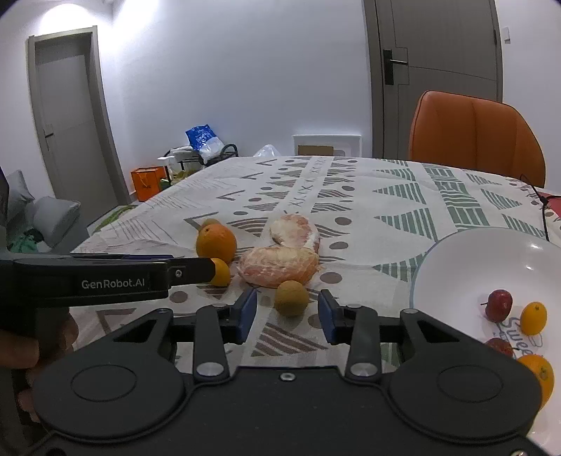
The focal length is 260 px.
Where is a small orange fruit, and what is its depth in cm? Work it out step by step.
Location: (215, 239)
Opposite edges: (197, 237), (236, 246)
Size in the image = sqrt((236 - 197)^2 + (246 - 237)^2) = 40 px
Physical size: about 3.8 cm
Distance = focal length * physical size / size in the image = 260 * 3.8 / 40 = 24.7 cm
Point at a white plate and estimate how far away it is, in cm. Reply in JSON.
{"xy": [476, 262], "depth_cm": 17.2}
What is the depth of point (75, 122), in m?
1.692
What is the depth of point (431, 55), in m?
1.116
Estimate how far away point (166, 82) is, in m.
1.773
